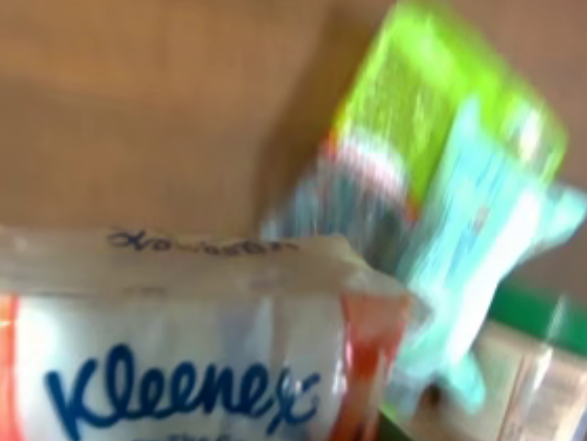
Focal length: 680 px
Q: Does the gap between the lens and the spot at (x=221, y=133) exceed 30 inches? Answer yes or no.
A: no
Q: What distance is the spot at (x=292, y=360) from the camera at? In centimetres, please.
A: about 7.1 centimetres
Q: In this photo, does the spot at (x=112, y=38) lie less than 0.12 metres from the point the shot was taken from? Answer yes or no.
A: no
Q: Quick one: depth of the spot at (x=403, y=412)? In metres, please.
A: about 0.382 metres
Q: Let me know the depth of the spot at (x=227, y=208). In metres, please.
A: about 0.326 metres
